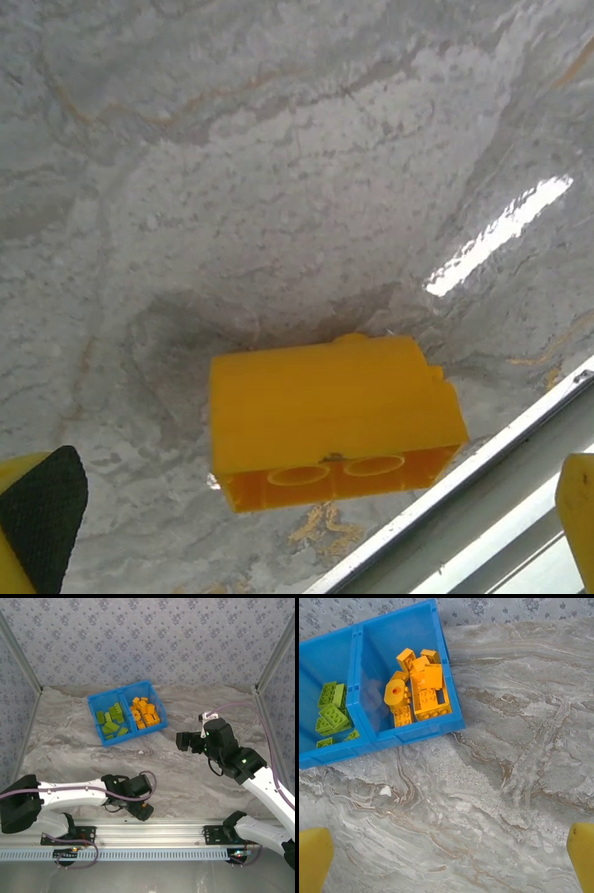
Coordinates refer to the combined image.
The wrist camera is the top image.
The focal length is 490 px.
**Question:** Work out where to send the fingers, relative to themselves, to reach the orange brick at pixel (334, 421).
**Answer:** 0.3 centimeters right, 1.1 centimeters up, 0.4 centimeters forward.

